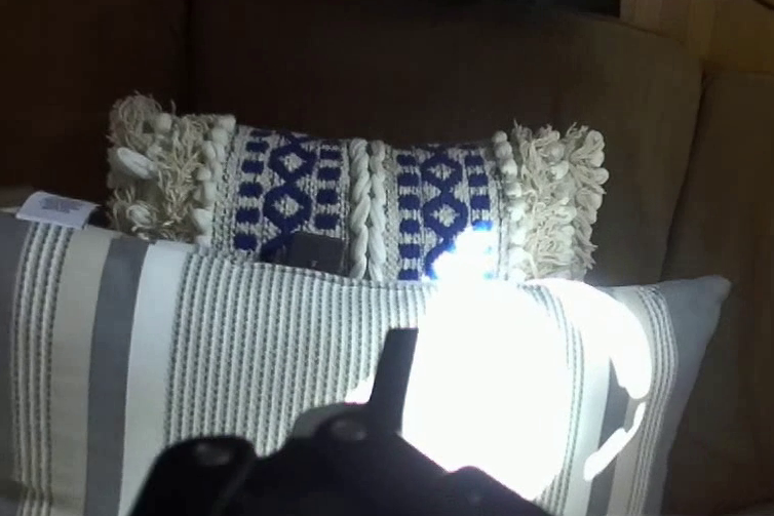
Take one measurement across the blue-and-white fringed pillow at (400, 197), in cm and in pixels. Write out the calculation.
True size ~ 44.0 cm
Edges: (110, 178), (596, 211)
Size in the image = sqrt((596 - 110)**2 + (211 - 178)**2) = 487 px
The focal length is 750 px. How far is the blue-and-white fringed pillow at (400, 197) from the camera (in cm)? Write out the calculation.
Depth = focal length * true size / size in the image = 750 * 44.0 / 487 = 67.8 cm
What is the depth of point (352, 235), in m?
0.65
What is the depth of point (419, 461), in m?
0.10
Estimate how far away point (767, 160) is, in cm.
89.1
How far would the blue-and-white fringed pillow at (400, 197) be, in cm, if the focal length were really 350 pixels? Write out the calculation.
Depth = focal length * true size / size in the image = 350 * 44.0 / 487 = 31.6 cm
